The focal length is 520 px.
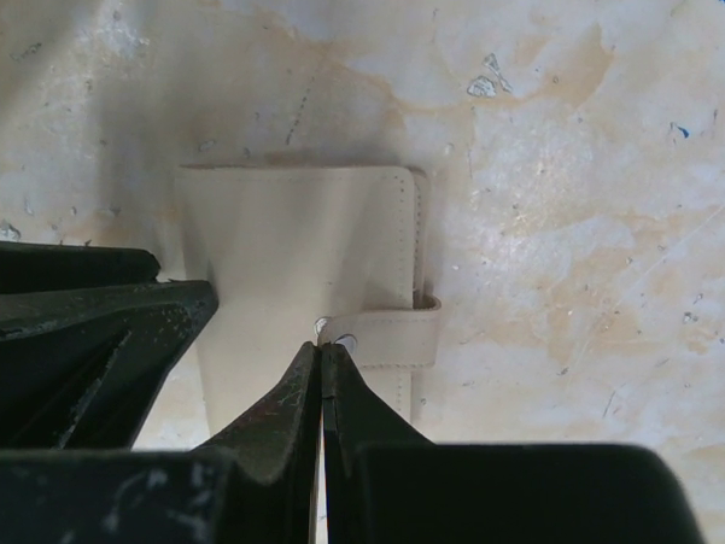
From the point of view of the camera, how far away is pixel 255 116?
161 millimetres

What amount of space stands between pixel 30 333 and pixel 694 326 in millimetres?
192

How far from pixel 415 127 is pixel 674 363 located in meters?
0.120

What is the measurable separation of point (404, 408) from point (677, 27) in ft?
0.465

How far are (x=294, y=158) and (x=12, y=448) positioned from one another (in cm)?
10.8

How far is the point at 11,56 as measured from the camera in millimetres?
159

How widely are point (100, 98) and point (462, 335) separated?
14.3cm

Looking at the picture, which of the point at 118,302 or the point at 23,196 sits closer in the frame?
the point at 118,302

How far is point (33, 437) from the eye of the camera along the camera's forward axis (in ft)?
0.377

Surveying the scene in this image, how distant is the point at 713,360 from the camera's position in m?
0.180

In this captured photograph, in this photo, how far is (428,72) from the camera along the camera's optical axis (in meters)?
0.153

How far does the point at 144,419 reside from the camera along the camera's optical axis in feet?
0.478

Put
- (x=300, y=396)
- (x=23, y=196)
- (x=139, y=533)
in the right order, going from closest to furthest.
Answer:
1. (x=139, y=533)
2. (x=300, y=396)
3. (x=23, y=196)

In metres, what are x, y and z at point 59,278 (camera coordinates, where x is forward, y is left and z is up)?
(0.148, 0.088, -0.002)

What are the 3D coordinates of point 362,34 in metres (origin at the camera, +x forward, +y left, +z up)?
(0.150, 0.000, 0.068)

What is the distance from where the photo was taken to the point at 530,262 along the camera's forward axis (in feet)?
0.564

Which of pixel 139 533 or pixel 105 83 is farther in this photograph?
pixel 105 83

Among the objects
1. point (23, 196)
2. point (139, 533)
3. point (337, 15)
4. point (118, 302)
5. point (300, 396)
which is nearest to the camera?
point (139, 533)

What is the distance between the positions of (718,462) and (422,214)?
0.146 meters

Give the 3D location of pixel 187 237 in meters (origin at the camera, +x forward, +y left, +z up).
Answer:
(0.167, 0.057, 0.011)

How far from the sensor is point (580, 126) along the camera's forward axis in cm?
15.5

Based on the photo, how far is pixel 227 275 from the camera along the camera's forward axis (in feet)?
0.550

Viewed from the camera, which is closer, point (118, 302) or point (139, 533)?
point (139, 533)
